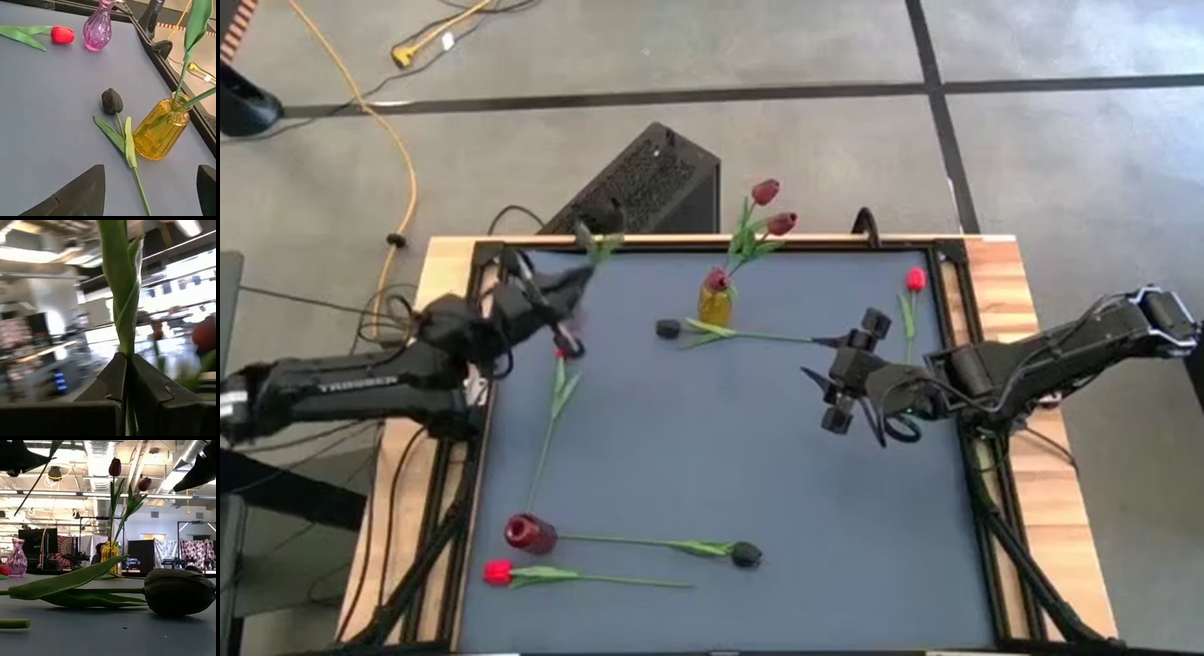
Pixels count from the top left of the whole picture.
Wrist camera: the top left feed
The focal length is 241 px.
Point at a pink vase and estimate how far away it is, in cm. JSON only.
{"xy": [98, 30], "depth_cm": 48.9}
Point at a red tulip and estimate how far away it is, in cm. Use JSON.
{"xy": [61, 33], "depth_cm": 47.9}
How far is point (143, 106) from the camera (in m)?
0.478
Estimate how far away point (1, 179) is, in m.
0.287
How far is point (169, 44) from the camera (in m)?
0.631
